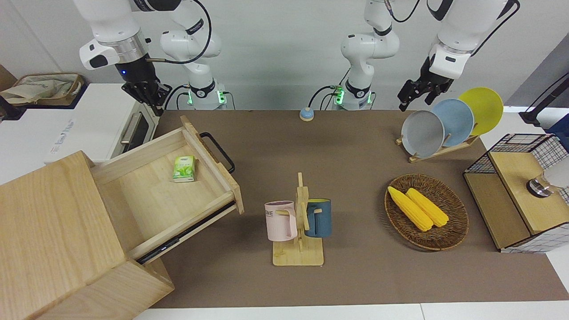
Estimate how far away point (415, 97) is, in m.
0.73
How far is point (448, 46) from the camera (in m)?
0.60
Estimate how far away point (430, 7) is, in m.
0.63
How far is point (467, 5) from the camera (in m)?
0.54
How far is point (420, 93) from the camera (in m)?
0.72
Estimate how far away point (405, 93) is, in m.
0.72
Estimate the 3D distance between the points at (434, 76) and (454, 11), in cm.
14.7
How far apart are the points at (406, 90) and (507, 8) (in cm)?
25.8
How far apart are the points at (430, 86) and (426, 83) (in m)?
0.03
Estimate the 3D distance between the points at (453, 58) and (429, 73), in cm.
7.4
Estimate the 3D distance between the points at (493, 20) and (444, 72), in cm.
12.2
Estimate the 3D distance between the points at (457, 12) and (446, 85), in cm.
23.1
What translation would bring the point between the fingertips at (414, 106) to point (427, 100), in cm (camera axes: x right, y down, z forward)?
4.1, -1.8, 0.2
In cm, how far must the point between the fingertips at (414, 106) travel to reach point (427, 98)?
4.6
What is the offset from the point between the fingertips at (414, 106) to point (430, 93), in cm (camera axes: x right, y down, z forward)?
4.1, -3.3, -1.6
